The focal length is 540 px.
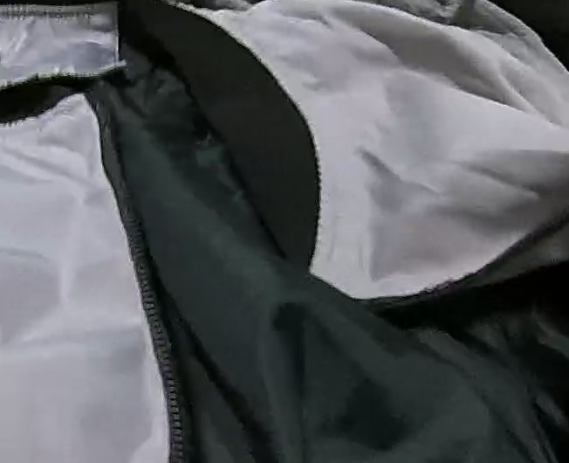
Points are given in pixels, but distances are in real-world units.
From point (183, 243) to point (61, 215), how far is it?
0.044 m

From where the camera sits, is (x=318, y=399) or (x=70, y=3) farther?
(x=70, y=3)

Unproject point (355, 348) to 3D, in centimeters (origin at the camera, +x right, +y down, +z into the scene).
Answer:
(1.8, 2.8, 13.0)

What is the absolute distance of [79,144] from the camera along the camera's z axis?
18.7cm

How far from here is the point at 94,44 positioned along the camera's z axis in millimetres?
230

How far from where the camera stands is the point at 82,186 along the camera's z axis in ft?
0.567

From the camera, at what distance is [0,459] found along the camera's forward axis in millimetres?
105

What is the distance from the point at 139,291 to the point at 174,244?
17 millimetres

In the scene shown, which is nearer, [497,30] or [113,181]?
[113,181]

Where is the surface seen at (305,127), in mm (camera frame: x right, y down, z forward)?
(8, -36, 185)

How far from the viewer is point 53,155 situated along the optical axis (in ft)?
0.598

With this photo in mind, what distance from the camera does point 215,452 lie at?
0.116 meters

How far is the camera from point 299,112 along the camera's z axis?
0.188m

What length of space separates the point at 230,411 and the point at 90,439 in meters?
0.035

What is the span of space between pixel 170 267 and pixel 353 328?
5.4 centimetres

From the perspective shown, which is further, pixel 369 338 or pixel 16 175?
pixel 16 175

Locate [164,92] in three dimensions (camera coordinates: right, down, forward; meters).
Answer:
(-0.046, -0.057, 0.210)

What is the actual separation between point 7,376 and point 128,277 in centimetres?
4.4

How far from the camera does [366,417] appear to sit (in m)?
0.122

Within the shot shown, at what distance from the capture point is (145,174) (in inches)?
6.79

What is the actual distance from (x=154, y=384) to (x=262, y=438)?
0.031 metres

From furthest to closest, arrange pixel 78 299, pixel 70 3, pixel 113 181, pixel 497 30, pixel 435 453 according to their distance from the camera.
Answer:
pixel 497 30
pixel 70 3
pixel 113 181
pixel 78 299
pixel 435 453

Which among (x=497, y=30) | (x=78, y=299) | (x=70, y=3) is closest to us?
(x=78, y=299)
